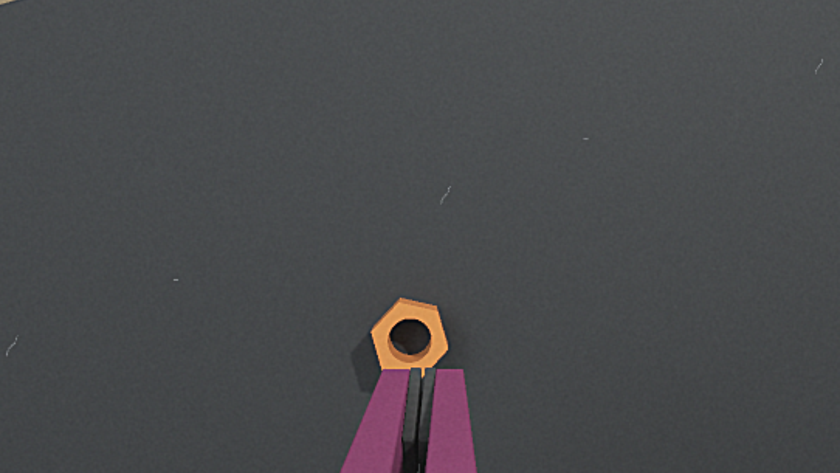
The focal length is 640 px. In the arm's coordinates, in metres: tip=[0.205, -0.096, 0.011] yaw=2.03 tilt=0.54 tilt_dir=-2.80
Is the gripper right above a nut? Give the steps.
Nut: at (397, 357)
Where the gripper would land: (424, 317)
Gap right in the picture ≈ -0.010 m
Gap up in the picture ≈ -0.015 m
Picture right, in the arm's axes = (cos(yaw), sin(yaw)) = (cos(2.03), sin(2.03)) = (-0.443, 0.896)
Picture up, in the arm's axes = (-sin(yaw), cos(yaw)) = (-0.896, -0.443)
Move = gap right * picture right + gap up * picture up = -0.010 * (-0.443, 0.896) + (-0.015) * (-0.896, -0.443) = (0.018, -0.002) m
Goal = tip + move = (0.205, -0.096) + (0.018, -0.002) = (0.223, -0.098) m
Distance to move = sqrt(0.018^2 + (-0.002)^2) = 0.018 m
Lined up (within 0.02 m)? 0.018 < 0.02, so yes
